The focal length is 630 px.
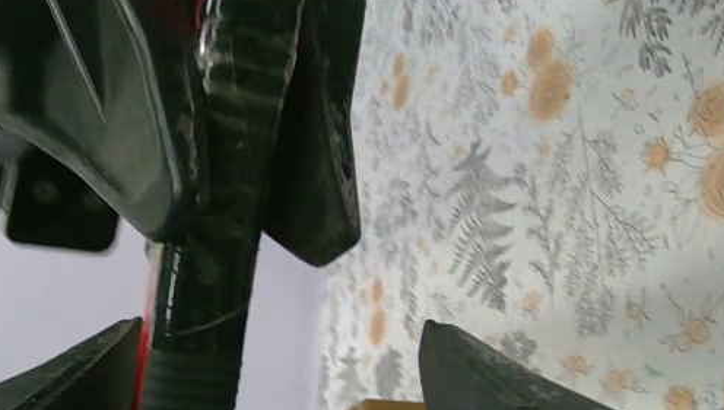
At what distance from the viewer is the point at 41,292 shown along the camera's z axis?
73.5 centimetres

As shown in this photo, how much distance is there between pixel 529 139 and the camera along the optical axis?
0.497 meters

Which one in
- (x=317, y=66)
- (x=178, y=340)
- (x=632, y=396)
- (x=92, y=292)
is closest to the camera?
(x=178, y=340)

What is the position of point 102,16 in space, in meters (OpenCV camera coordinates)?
(-0.049, -0.036, 0.117)

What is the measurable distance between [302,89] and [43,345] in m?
0.738

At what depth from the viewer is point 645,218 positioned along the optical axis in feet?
1.249

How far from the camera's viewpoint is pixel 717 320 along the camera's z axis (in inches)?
12.87

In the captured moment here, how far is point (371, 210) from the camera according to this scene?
0.754m

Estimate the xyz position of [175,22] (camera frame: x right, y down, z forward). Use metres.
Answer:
(-0.030, -0.029, 0.101)

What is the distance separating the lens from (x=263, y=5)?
10.1 centimetres

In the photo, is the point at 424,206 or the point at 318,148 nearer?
the point at 318,148

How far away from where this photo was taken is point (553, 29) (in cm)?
49.3

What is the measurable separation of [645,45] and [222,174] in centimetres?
37.3

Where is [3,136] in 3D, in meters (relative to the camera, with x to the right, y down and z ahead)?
(-0.097, -0.019, 0.160)

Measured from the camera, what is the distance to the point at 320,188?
10.9 centimetres

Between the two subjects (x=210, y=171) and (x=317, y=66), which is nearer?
(x=210, y=171)

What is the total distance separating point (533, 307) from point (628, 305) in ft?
0.274

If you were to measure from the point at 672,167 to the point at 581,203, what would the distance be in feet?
0.225

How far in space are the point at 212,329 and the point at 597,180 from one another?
0.367m

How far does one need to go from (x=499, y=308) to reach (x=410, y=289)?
0.487 feet

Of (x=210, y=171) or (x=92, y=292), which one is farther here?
(x=92, y=292)

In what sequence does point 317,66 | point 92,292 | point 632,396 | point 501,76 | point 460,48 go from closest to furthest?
1. point 317,66
2. point 632,396
3. point 501,76
4. point 460,48
5. point 92,292

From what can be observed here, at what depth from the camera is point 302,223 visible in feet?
0.365
